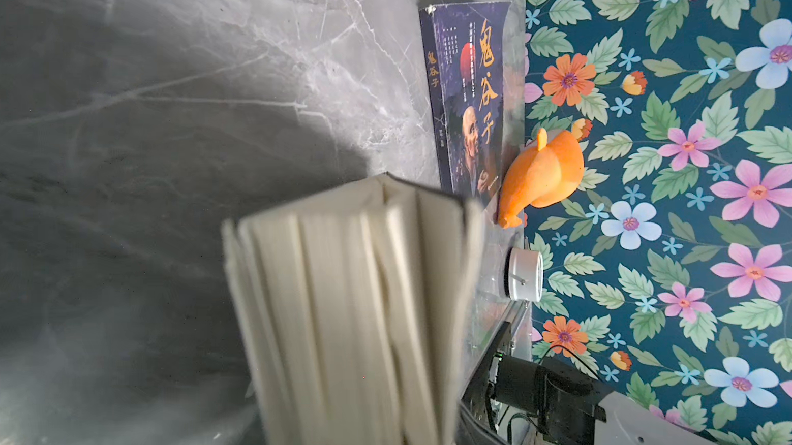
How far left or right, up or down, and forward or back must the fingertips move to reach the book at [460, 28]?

right by 91 millimeters, up by 87 millimeters, forward by 304 millimeters

